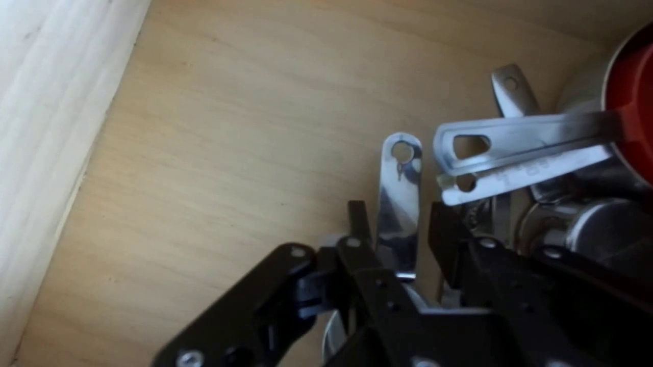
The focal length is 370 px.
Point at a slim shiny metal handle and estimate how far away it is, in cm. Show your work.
Position in the image: (398, 218)
Edges: (379, 205), (419, 207)
Apparent size = √((419 − 379)² + (207 − 205)²) = 40 px
Physical size ≈ 1.8 cm
Distance from the camera = focal length × physical size / apparent size = 370 × 1.8 / 40 = 16.6 cm
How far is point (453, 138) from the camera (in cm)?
14.0
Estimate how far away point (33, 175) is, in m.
0.154
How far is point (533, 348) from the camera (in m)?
0.073
